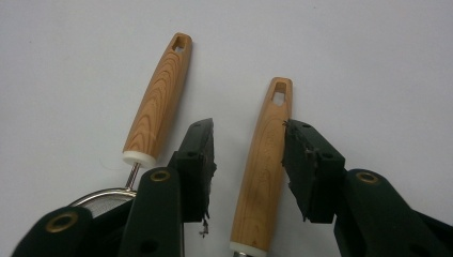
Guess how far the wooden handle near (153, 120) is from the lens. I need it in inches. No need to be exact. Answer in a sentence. The camera is separated from the wooden handle near (153, 120) by 6in.
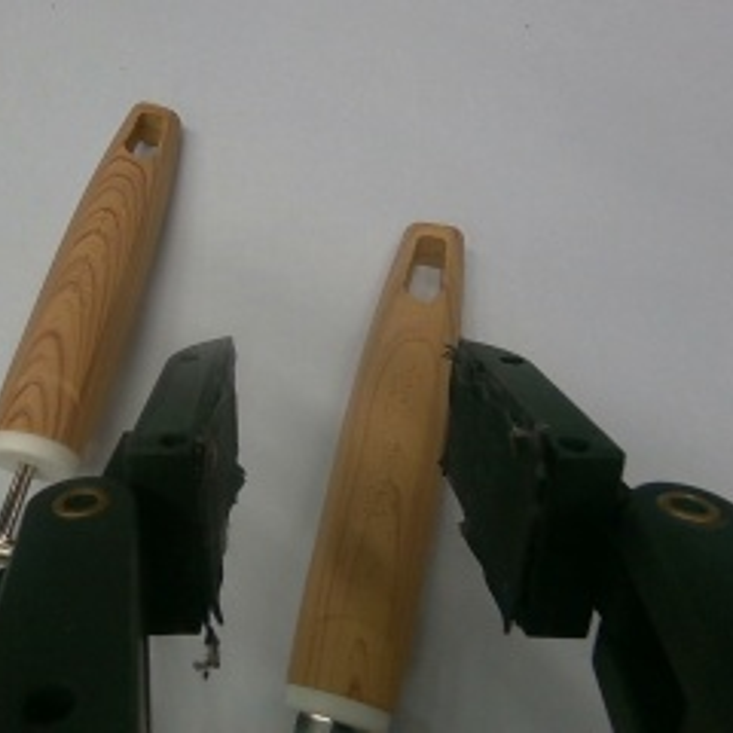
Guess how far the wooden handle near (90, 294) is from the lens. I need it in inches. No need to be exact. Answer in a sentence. The camera is separated from the wooden handle near (90, 294) by 6in.
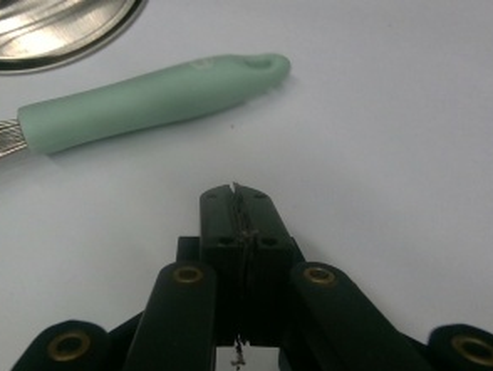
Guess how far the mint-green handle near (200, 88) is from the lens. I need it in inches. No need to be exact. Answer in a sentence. The camera is separated from the mint-green handle near (200, 88) by 7in.
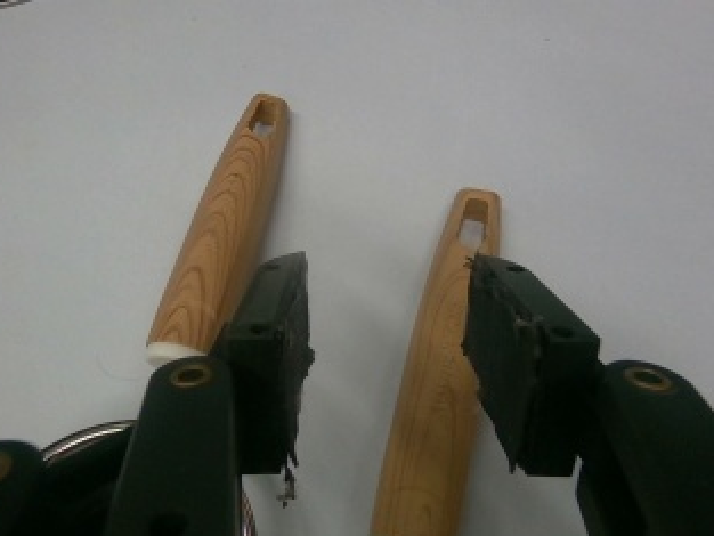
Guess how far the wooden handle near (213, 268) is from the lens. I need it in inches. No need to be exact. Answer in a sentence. The camera is separated from the wooden handle near (213, 268) by 6in.
